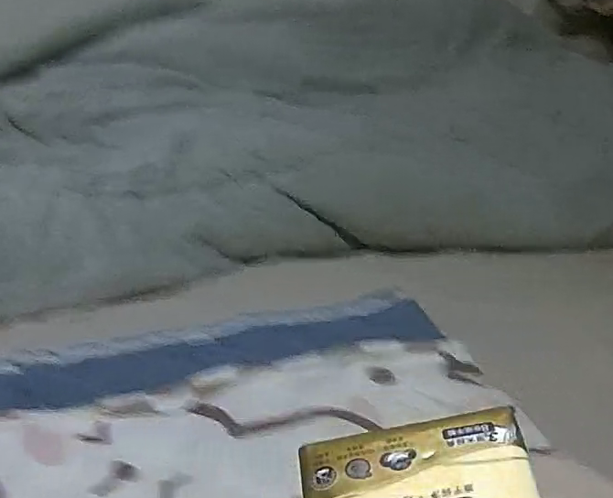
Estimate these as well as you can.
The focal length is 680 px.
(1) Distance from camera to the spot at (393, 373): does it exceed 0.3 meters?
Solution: yep
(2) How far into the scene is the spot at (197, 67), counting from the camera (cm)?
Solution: 97.4 centimeters
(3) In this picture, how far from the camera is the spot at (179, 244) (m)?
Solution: 0.747 meters
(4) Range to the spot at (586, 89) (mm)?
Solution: 1086 millimeters
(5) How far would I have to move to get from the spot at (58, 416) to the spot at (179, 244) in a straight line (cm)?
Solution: 27.8 centimeters
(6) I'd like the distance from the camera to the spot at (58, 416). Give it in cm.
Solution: 50.9 centimeters
